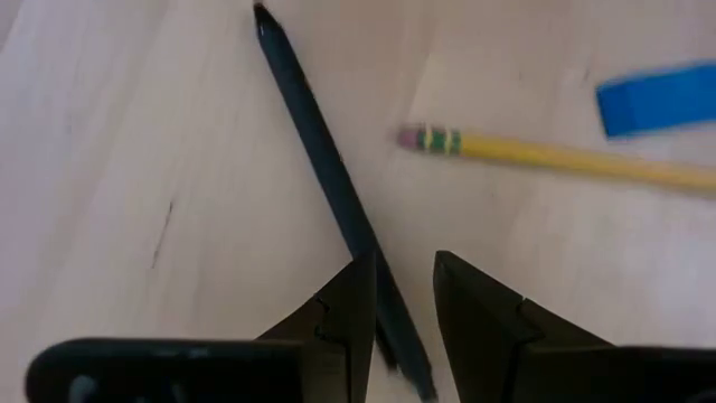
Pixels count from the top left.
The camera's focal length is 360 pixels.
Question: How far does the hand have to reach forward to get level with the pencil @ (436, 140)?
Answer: 0.028 m

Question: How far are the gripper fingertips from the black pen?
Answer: 0.024 m

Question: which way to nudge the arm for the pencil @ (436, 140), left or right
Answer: Right

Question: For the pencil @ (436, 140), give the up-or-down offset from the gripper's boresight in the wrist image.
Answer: Up: 0.034 m

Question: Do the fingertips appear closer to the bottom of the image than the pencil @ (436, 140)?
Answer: Yes

